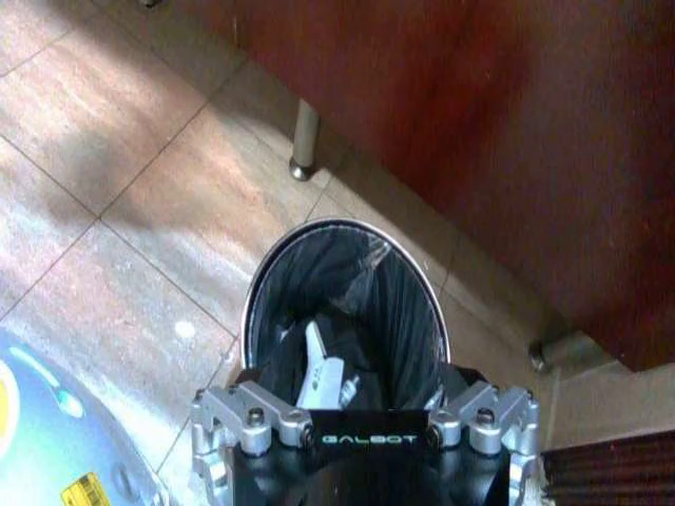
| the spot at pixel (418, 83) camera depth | 48.2 centimetres. |
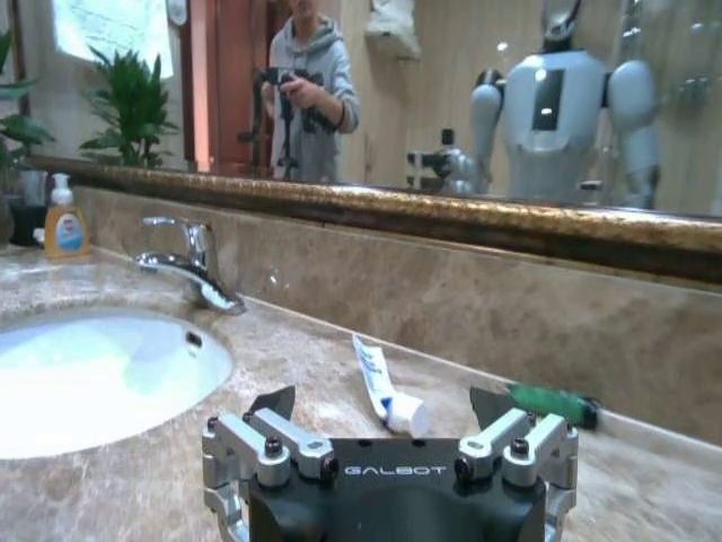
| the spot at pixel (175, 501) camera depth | 30.2 centimetres. |
